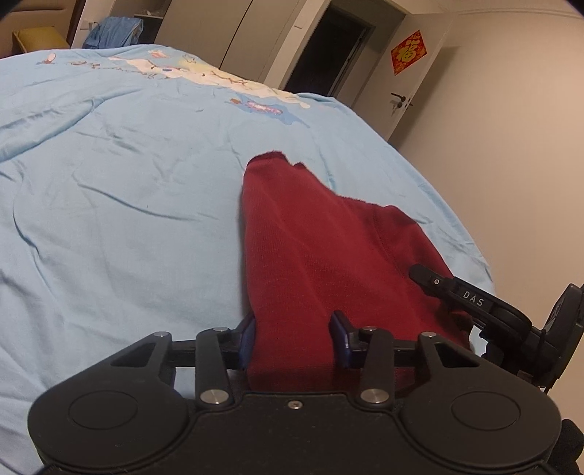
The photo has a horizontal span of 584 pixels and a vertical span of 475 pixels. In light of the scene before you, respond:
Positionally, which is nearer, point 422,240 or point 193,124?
point 422,240

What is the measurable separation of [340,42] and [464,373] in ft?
15.220

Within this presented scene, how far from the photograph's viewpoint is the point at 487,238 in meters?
1.334

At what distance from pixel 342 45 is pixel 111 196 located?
4521mm

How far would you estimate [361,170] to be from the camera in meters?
0.587

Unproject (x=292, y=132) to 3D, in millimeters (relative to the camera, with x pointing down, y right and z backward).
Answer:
(-284, -10, -612)

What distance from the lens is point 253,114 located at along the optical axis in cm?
63.1

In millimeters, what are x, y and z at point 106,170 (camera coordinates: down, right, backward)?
(-84, -197, -224)

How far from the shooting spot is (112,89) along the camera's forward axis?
0.389m

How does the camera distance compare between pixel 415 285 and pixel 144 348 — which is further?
pixel 415 285

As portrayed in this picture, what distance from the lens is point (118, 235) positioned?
18.0 cm

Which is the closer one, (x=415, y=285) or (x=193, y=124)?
(x=415, y=285)

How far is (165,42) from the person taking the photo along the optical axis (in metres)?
1.924

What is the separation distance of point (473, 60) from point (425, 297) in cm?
257.3

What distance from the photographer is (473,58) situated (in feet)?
5.055

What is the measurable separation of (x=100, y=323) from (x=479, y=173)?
198.3 cm

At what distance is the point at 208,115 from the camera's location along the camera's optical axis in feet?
1.604

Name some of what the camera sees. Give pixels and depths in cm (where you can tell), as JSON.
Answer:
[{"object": "dark doorway", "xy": [336, 48], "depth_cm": 334.6}, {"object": "dark red garment", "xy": [310, 240]}, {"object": "light blue bedsheet", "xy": [109, 219], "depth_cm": 18.5}, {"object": "red paper square", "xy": [408, 52], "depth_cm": 187.2}, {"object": "bed stand pale wardrobe doors", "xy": [218, 33], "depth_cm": 197.7}]
